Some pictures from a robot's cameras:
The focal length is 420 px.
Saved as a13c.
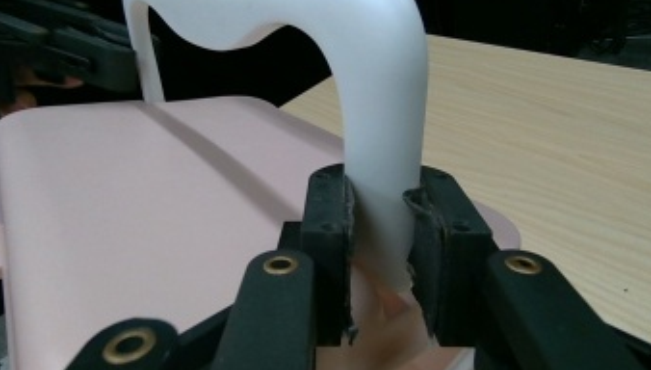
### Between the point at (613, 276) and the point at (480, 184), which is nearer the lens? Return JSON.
{"estimate": "point at (613, 276)"}

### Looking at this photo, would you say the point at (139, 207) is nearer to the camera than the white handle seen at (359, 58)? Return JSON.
{"estimate": false}

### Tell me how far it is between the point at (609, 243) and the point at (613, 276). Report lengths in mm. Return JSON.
{"estimate_mm": 30}

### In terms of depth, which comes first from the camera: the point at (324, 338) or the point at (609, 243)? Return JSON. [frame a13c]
{"estimate": "point at (324, 338)"}

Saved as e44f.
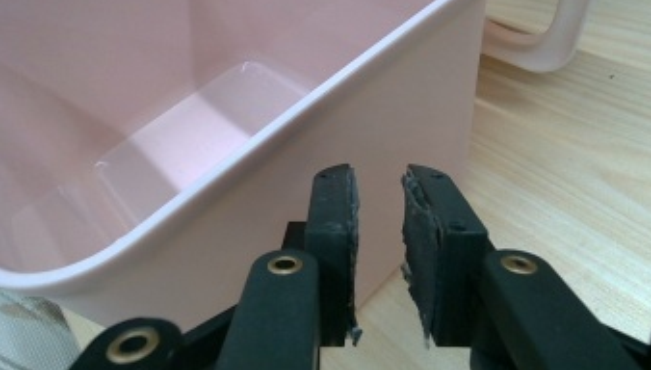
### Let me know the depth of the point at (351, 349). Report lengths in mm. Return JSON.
{"estimate_mm": 183}

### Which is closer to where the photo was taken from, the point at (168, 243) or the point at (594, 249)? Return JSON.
{"estimate": "point at (168, 243)"}

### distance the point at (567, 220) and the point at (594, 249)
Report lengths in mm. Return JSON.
{"estimate_mm": 17}

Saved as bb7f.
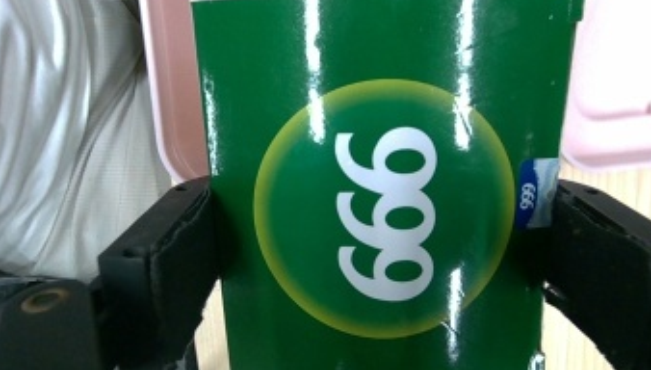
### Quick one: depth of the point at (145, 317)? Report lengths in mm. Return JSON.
{"estimate_mm": 68}

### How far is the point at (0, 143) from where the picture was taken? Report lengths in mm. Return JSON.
{"estimate_mm": 314}

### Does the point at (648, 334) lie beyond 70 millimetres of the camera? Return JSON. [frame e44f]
{"estimate": true}

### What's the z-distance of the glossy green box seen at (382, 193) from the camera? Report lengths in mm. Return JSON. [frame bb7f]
{"estimate_mm": 80}

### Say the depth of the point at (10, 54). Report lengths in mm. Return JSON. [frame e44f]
{"estimate_mm": 225}

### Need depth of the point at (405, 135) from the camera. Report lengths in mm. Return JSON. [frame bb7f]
{"estimate_mm": 77}

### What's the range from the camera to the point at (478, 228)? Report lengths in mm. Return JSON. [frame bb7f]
{"estimate_mm": 82}

